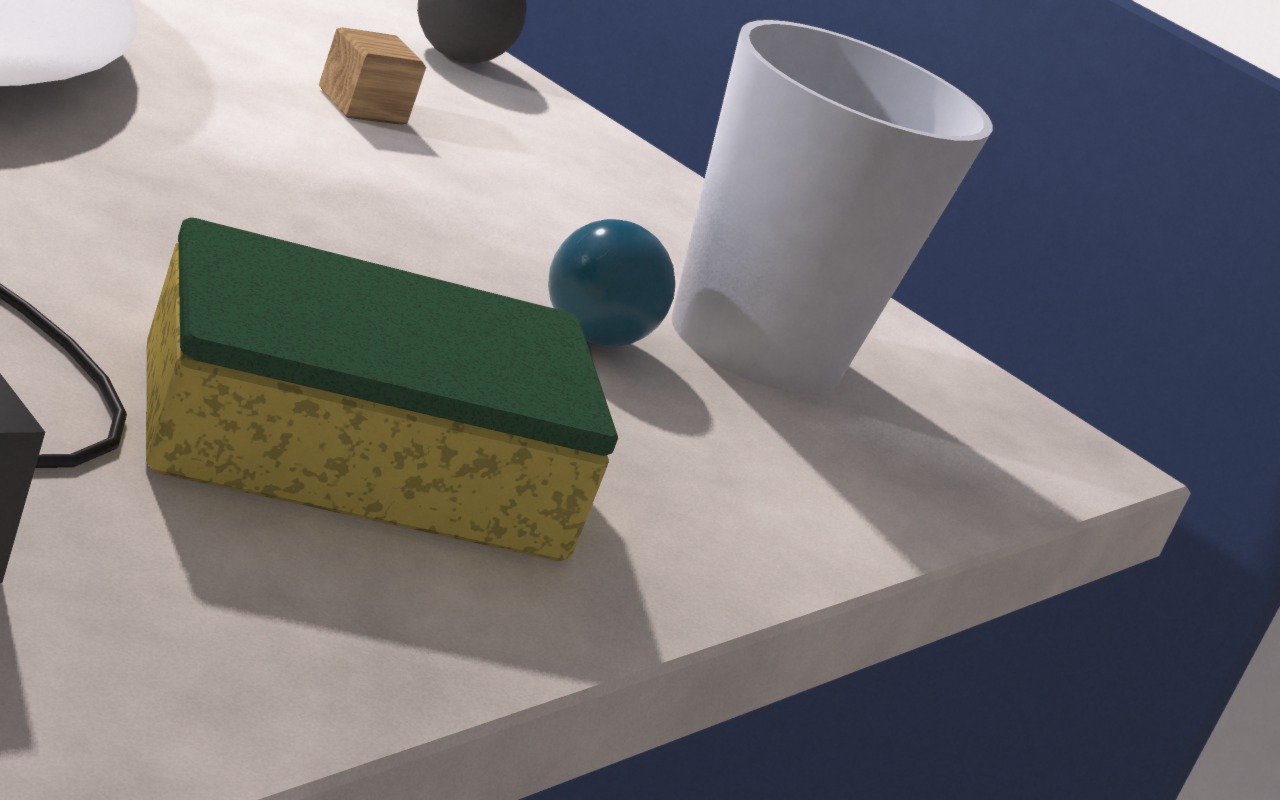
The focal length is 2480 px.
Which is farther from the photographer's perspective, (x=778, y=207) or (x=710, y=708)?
(x=778, y=207)

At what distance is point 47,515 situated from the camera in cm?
57.8

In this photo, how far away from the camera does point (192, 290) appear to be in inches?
24.36

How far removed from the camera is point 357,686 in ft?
1.84

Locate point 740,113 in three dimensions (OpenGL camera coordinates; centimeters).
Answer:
(3.1, 8.9, -77.1)

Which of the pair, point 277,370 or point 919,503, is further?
point 919,503

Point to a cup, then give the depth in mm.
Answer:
[816,201], 762 mm

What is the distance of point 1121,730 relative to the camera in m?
1.00

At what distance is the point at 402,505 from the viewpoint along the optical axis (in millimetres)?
627

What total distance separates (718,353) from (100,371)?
22.6 centimetres

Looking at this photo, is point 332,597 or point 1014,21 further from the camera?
point 1014,21

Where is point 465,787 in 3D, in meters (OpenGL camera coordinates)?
(-0.040, -0.089, -0.571)

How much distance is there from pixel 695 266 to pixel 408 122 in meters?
0.15

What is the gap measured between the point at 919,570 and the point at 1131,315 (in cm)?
29.5

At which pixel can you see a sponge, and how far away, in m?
(373, 393), 0.611 m

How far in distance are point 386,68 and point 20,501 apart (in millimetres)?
368

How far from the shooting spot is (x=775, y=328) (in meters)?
0.79

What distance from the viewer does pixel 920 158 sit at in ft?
2.48

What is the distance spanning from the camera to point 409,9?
101.7 centimetres
